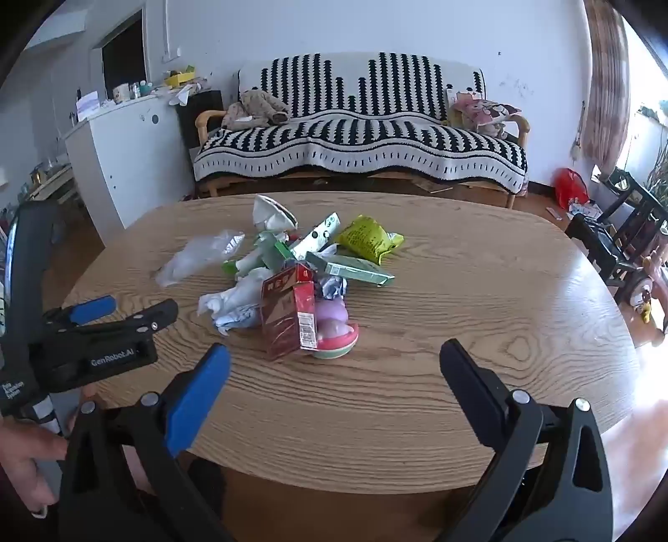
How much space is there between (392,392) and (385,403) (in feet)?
0.046

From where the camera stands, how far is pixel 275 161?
41.98 inches

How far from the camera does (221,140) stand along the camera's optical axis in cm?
106.3

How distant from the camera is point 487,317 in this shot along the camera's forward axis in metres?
0.292

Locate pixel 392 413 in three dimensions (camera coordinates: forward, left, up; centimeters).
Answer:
(21.6, -5.6, -13.5)

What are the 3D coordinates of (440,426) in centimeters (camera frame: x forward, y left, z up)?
(20.0, -10.2, -14.8)

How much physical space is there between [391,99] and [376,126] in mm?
472

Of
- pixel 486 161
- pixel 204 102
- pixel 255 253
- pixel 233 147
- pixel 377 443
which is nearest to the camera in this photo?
pixel 377 443

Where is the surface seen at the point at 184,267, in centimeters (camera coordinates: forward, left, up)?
(36.1, 24.1, 1.0)

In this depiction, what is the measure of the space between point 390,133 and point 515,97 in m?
1.317

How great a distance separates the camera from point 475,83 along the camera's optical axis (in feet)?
3.635

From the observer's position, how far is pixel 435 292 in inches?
12.99

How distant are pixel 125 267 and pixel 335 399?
0.500m

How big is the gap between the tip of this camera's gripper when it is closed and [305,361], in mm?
152

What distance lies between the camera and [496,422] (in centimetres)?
6.0

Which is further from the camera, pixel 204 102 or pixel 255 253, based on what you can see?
pixel 204 102

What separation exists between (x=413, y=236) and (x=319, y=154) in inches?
30.57

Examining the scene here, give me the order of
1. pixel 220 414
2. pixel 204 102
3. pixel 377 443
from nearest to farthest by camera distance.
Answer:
pixel 377 443 → pixel 220 414 → pixel 204 102

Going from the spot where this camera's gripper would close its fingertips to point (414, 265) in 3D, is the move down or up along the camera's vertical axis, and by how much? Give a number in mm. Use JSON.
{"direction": "up", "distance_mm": 48}

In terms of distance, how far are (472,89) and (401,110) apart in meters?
0.533

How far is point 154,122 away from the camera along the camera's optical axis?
3.628ft

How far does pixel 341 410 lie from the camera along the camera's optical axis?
0.223m

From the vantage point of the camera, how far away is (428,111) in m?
1.258

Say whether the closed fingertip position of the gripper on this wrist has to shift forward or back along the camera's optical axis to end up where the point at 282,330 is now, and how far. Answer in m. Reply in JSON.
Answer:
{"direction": "forward", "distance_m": 0.116}

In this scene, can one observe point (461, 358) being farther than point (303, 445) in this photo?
No

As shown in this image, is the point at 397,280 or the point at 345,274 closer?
the point at 345,274

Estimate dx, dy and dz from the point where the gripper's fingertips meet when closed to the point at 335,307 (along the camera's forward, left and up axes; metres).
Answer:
(0.149, 0.000, 0.000)
